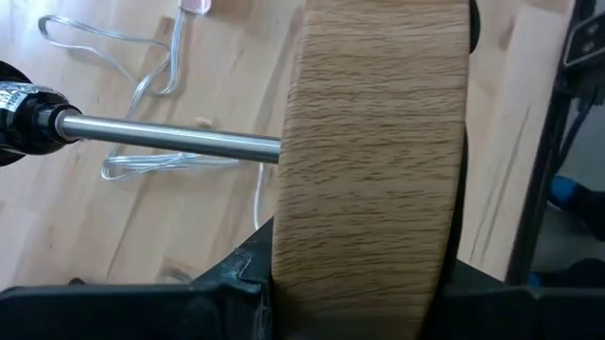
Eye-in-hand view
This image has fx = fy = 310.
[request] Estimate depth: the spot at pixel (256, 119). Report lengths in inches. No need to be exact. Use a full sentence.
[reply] Seen from the camera, the spot at pixel (256, 119) lies at a depth of 12 inches.
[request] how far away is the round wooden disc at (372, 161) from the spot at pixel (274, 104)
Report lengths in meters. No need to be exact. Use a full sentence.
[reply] The distance of the spot at pixel (274, 104) from the round wooden disc at (372, 161) is about 0.27 meters.
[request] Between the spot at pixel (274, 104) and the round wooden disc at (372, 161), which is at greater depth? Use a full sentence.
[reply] As for the spot at pixel (274, 104) and the round wooden disc at (372, 161), the farther away is the spot at pixel (274, 104).
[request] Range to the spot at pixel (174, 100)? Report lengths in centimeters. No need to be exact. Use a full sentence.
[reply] The estimated depth of the spot at pixel (174, 100) from the camera is 32 centimeters.
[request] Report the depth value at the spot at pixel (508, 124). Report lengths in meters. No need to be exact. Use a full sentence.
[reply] In camera coordinates, the spot at pixel (508, 124) has a depth of 0.31 meters.
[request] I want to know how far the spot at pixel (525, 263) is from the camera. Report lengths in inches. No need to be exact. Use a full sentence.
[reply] Seen from the camera, the spot at pixel (525, 263) lies at a depth of 12 inches.
